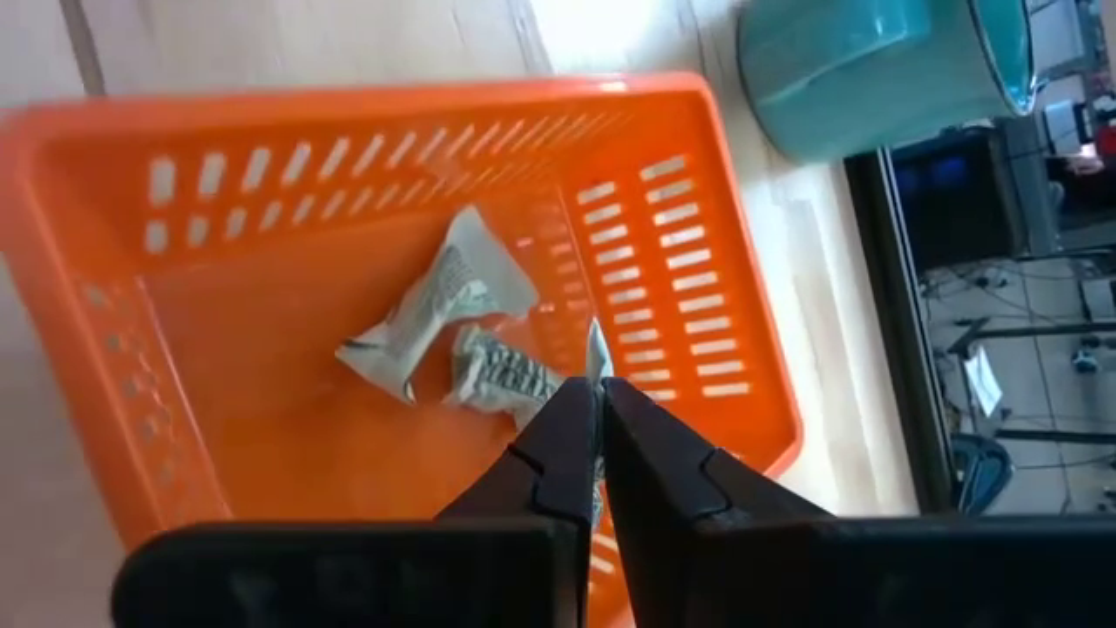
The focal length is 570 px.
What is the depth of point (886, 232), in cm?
34.1
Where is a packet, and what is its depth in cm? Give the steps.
Pixel: (475, 285)
Opposite edges: (382, 387), (505, 249)
Apparent size = sqrt((505 - 382)**2 + (387 - 249)**2) = 185 px
Actual size ~ 5.0 cm
Depth = focal length * actual size / apparent size = 570 * 5.0 / 185 = 15.4 cm
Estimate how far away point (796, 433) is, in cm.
16.4
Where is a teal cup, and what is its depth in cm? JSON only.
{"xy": [869, 72], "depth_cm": 23.3}
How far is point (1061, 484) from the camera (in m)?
3.107
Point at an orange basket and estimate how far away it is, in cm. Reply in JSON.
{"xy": [227, 224], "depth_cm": 11.2}
